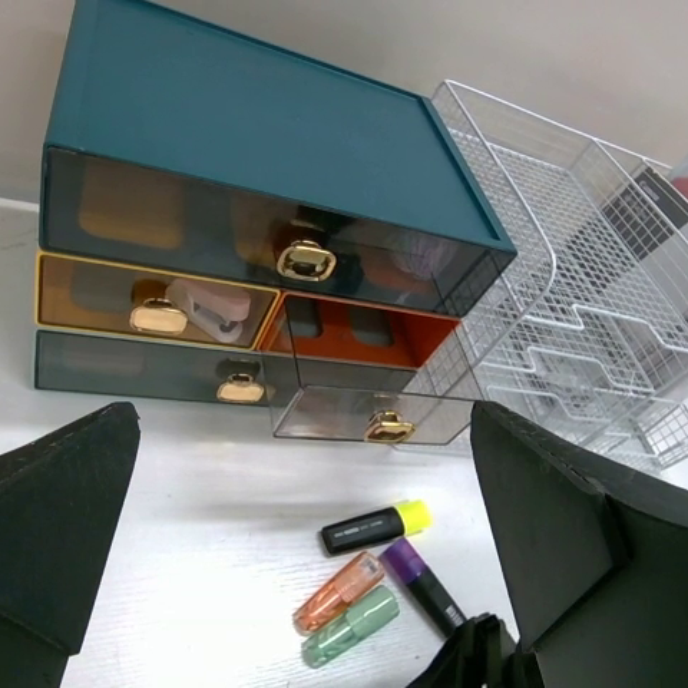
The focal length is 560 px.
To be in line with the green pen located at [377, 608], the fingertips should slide 4.9 cm to the right.
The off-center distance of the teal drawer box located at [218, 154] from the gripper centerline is 5.8 cm to the left.
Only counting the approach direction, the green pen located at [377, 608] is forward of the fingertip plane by 3.7 cm.
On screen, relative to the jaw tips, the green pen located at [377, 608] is lower.
